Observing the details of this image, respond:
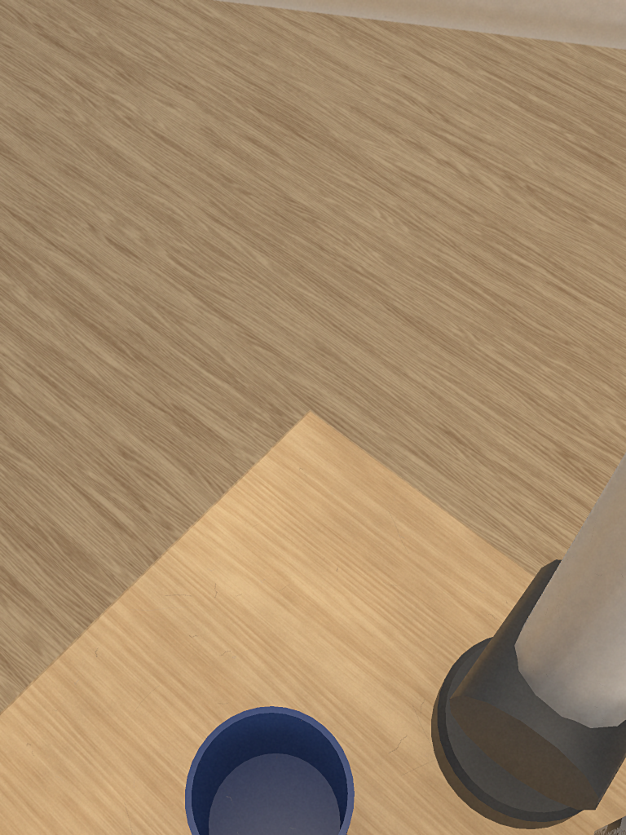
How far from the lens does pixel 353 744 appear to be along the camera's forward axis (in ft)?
1.70

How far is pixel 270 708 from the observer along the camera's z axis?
0.43 metres

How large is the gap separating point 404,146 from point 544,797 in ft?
5.80

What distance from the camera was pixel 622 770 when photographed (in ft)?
1.68

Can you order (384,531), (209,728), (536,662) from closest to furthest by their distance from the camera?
(536,662)
(209,728)
(384,531)

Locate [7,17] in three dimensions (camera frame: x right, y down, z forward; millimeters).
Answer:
(-754, -987, 2266)

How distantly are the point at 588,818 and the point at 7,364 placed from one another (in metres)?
1.46

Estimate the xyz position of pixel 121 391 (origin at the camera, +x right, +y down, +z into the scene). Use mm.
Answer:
(-354, -48, 1698)

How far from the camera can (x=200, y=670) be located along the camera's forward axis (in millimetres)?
537

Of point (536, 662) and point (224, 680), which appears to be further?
point (224, 680)

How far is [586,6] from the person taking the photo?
0.14 metres

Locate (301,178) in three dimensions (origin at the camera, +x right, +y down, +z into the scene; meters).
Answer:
(-0.026, -0.519, 1.991)

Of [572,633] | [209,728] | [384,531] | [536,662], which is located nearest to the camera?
[572,633]

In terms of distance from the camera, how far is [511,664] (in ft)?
1.31

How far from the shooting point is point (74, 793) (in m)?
0.50

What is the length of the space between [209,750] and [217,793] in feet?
0.27

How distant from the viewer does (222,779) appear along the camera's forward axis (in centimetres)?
49.7

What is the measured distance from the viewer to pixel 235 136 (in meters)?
2.06

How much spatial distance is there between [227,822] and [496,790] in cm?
14.4

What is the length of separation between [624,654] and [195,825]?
211 millimetres

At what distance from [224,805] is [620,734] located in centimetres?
22.1

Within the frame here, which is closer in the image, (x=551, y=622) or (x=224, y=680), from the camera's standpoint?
(x=551, y=622)

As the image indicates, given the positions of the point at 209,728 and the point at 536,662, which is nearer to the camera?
the point at 536,662
